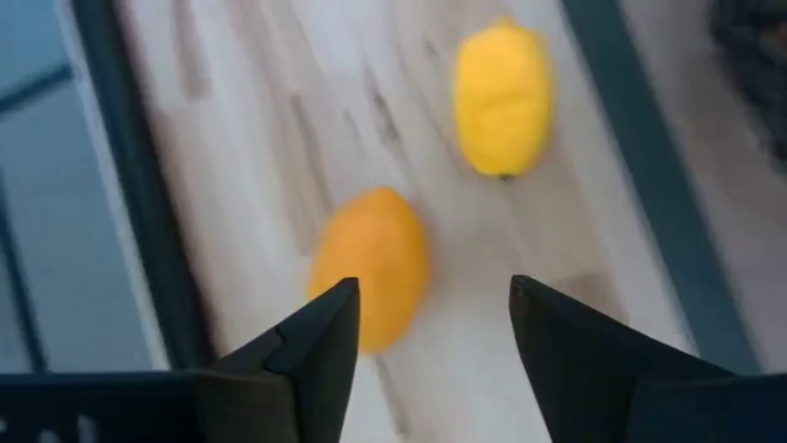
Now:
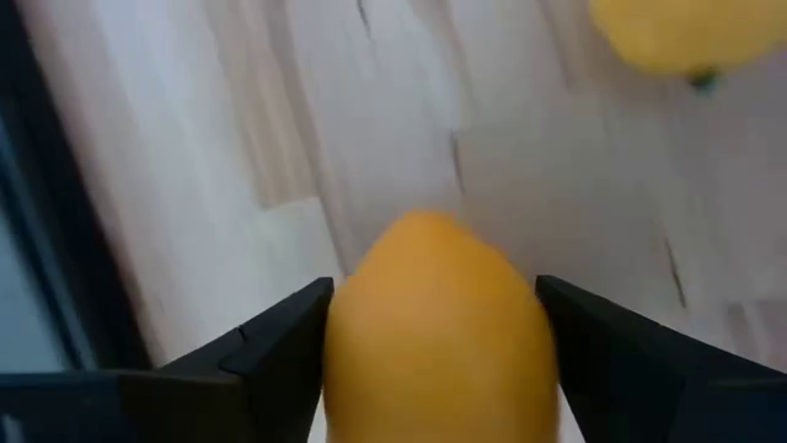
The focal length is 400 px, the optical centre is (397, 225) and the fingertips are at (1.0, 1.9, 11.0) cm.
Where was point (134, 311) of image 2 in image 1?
[208, 324]
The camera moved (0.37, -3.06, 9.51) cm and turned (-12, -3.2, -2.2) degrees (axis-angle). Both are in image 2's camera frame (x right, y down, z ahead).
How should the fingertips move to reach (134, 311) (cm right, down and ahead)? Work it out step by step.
Match in image 1: (208, 324)
Lens distortion: small
Without the rotation = (208, 324) rotated by (12, 3.2, 2.2) degrees = (237, 231)
Shift in x = 237 − 134 = 103 px
Pixels from centre = 237 − 397 = -160 px
Depth = (focal length × move right − pixels from centre × move ahead) / shift = (400 × 0.37 − (-160) × 9.51) / 103 = (148 − (-1521.6)) / 103 = 1669.6 / 103 = 16.2 cm
Right of the camera = (x − centre x) × depth / focal length = (134 − 397) × 16.2 / 400 = -10.7 cm
Down from the camera = (y − centre y) × depth / focal length = (311 − 225) × 16.2 / 400 = 3.5 cm
From the fingertips = (right, down, depth) − fingertips = (-10.7, 3.5, 16.2) − (1.0, 1.9, 11.0) = (-11.7, 1.6, 5.2) cm
Would closing now pinch that exact spot? no
